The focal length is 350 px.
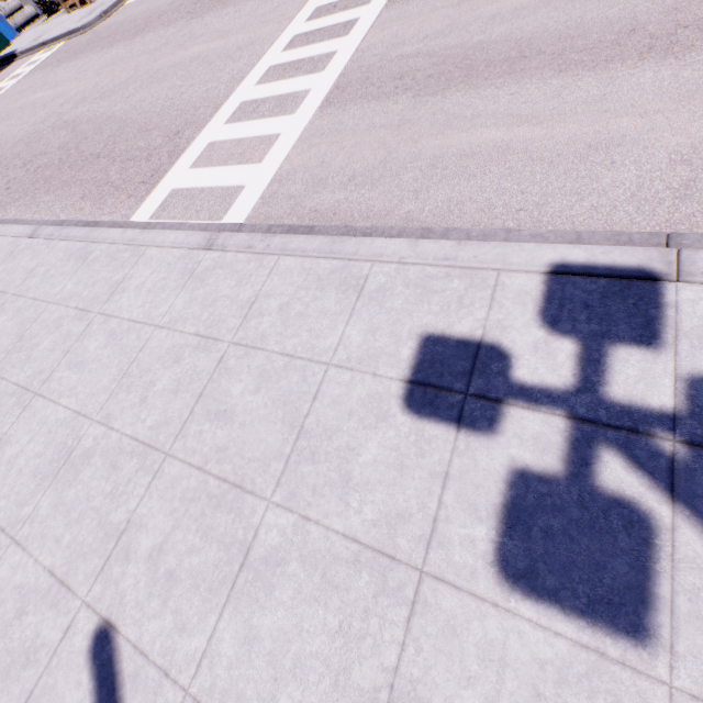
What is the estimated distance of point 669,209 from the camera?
10.7ft

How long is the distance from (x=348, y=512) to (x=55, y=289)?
6056 millimetres

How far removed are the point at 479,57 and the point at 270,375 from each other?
602 cm

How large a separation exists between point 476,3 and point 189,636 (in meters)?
9.99

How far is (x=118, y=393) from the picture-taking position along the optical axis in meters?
3.98

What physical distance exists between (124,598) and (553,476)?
336 cm

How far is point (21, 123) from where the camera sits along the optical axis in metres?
13.7

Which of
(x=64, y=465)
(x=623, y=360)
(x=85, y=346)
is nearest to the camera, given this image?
(x=623, y=360)

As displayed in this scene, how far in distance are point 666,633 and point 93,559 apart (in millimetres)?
4056

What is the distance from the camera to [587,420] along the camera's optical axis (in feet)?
7.82

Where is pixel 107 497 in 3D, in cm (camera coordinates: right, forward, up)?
(-231, 333, -138)

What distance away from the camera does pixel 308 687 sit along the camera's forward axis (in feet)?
7.06

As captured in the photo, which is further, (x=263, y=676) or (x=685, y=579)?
(x=263, y=676)

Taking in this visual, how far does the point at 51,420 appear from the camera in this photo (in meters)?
4.12

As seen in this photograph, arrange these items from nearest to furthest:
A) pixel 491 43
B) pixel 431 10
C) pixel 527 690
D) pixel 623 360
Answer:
pixel 527 690
pixel 623 360
pixel 491 43
pixel 431 10

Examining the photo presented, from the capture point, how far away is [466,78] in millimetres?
5387

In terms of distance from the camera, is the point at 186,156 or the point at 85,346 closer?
the point at 85,346

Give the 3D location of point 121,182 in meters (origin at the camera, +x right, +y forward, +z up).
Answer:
(-5.00, 7.64, 3.67)

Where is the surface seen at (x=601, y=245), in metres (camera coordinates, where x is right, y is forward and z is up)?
(2.28, 3.21, 0.97)

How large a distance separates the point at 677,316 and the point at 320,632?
3282 mm

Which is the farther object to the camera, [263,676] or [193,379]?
[193,379]

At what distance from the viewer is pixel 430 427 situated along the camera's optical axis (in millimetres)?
2691

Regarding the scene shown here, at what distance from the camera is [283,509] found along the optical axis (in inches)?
108
